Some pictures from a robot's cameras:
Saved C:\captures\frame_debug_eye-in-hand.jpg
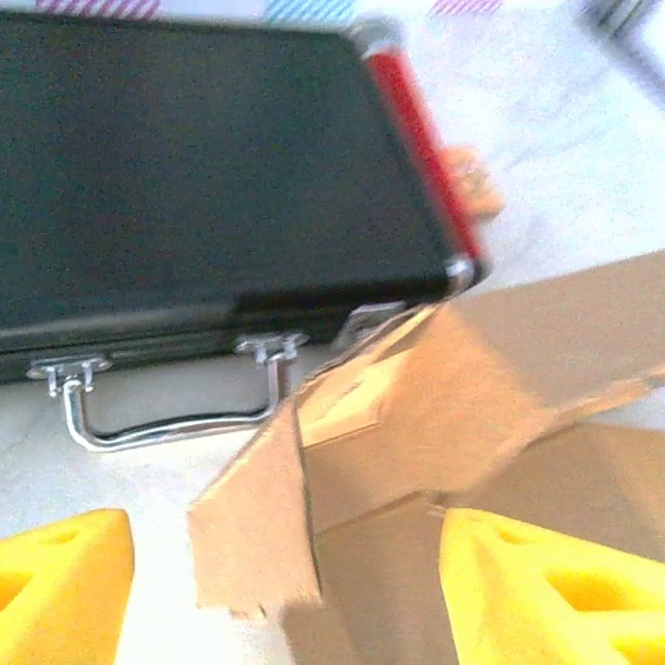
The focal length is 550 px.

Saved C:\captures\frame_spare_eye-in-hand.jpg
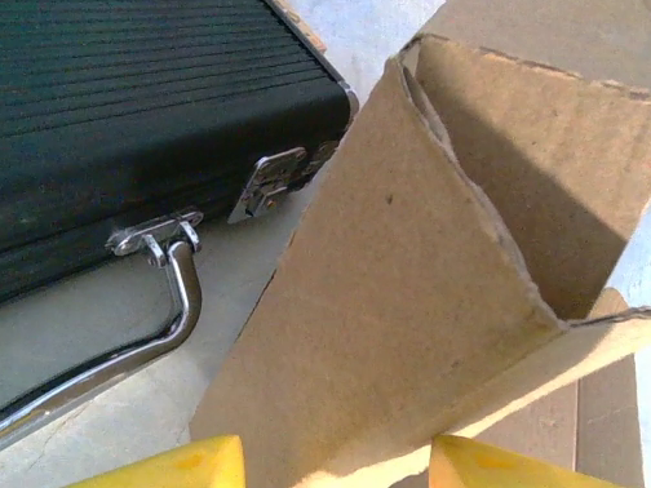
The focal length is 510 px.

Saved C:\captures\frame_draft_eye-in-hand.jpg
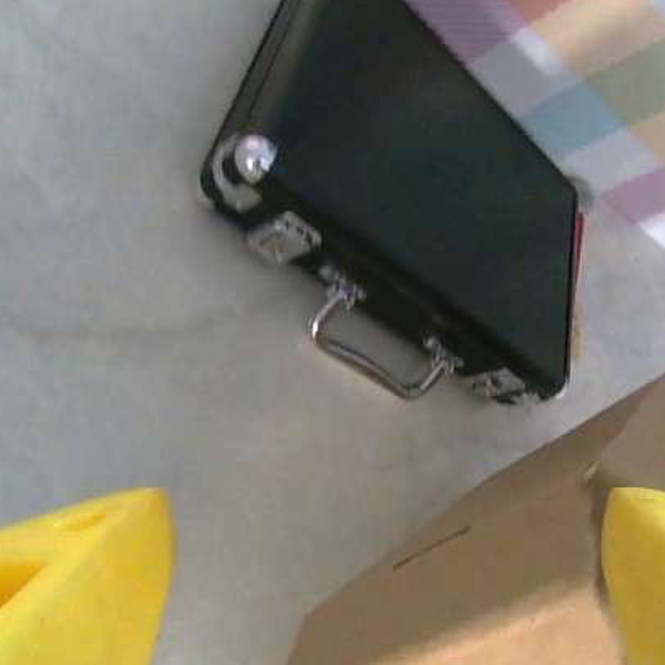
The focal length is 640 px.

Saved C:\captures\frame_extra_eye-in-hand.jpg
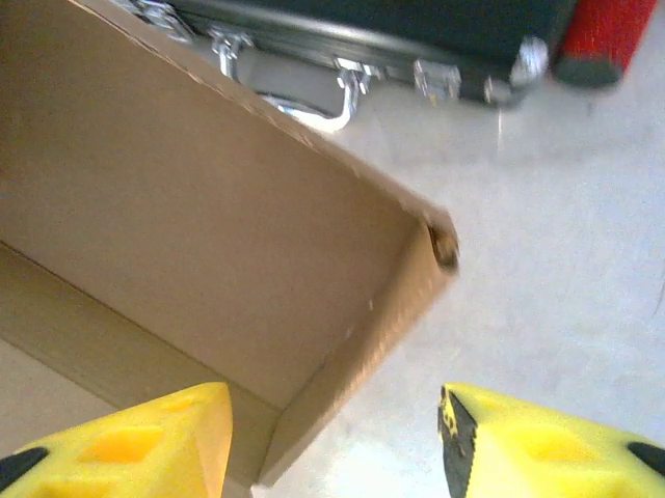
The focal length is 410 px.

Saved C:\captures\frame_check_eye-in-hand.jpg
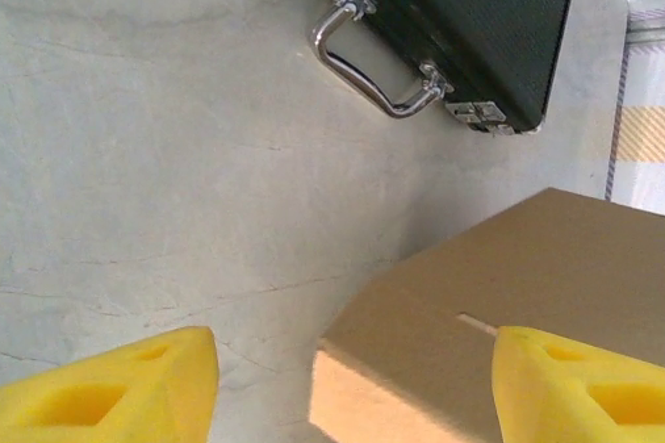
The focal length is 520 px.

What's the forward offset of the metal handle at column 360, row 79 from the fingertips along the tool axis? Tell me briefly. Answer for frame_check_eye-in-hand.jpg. About 24.6 cm, forward only.
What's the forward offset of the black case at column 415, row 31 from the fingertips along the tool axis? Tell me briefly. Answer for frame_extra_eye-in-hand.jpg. Approx. 17.7 cm.
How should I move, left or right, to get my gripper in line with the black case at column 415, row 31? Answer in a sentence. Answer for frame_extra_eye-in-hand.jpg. I'd say right.
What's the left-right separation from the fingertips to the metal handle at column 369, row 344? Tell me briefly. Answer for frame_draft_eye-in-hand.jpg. Should be 1.0 cm left.
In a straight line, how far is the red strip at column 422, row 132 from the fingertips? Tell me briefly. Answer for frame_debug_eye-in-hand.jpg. 32.1 cm from the fingertips.
